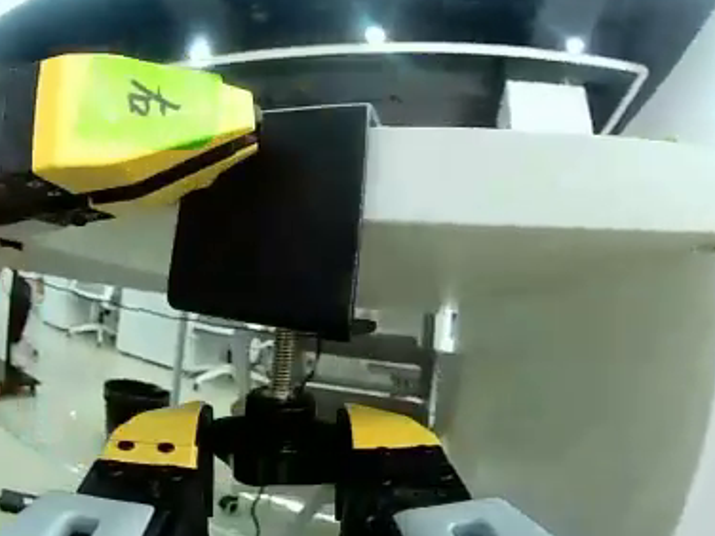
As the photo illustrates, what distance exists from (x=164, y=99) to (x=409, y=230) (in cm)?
6.2

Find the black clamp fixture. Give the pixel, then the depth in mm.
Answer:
(270,221), 90 mm

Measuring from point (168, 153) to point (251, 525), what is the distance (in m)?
1.16

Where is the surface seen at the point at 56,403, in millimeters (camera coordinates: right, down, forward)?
(-1299, 681, 1355)

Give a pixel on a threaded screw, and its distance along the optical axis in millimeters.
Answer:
(282, 360), 101 millimeters

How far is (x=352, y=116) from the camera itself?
89 mm

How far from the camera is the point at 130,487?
62 millimetres

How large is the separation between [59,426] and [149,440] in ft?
5.53

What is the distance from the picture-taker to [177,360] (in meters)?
1.10

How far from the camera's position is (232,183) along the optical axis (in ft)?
0.30

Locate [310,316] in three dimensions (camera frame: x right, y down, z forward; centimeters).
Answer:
(-1.0, 1.1, 8.6)

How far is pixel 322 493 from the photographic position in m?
1.00

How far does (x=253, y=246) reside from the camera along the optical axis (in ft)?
0.30

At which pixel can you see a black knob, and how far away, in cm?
[278,421], 9.8 cm

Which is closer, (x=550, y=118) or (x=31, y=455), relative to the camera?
(x=31, y=455)

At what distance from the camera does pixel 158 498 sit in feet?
0.20

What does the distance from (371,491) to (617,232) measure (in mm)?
80

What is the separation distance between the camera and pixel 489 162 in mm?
88

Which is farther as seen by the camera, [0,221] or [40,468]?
[40,468]

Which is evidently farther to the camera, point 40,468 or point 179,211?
point 40,468

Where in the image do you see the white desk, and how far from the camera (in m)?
[546,185], 0.085 m
